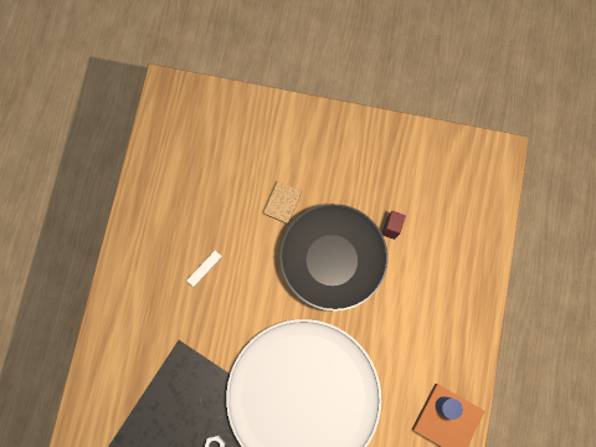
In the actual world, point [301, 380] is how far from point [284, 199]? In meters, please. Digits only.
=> 0.265
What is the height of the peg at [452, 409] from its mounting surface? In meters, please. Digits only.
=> 0.044
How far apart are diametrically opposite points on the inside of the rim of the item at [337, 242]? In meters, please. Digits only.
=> 0.148
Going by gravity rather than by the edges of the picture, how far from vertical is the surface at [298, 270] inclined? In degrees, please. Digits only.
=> 56
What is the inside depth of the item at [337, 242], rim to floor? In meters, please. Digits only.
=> 0.039
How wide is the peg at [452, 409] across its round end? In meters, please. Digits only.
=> 0.027
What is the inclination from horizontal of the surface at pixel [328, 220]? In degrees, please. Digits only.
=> 39
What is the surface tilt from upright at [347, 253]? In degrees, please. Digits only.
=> 90
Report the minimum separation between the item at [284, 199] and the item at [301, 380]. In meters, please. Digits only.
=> 0.142
